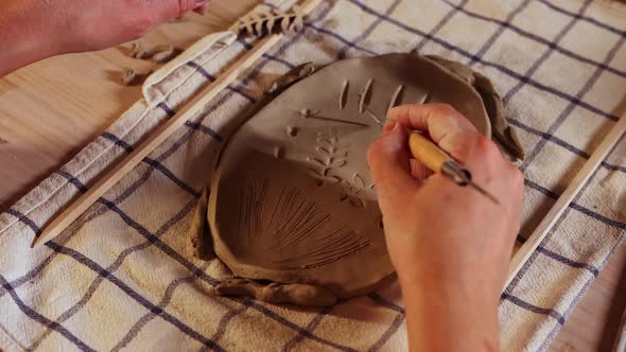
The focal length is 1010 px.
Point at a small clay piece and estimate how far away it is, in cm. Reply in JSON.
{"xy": [319, 181], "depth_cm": 81.0}
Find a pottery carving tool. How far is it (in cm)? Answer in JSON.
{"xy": [442, 163], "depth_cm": 63.3}
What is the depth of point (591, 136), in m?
0.877
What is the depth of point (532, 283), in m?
0.785
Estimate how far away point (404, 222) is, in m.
0.643
